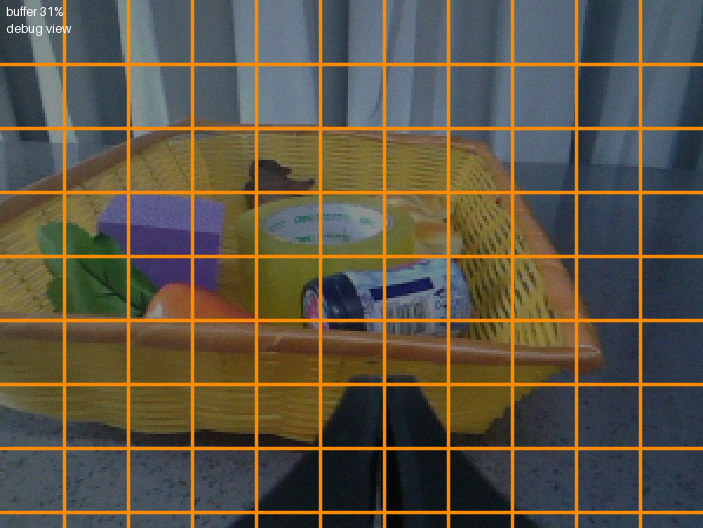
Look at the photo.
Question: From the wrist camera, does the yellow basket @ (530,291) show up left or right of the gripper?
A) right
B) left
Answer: A)

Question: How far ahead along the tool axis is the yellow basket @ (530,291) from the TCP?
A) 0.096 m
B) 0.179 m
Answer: B)

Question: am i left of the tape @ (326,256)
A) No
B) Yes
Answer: A)

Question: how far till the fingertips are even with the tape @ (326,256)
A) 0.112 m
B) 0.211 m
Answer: B)

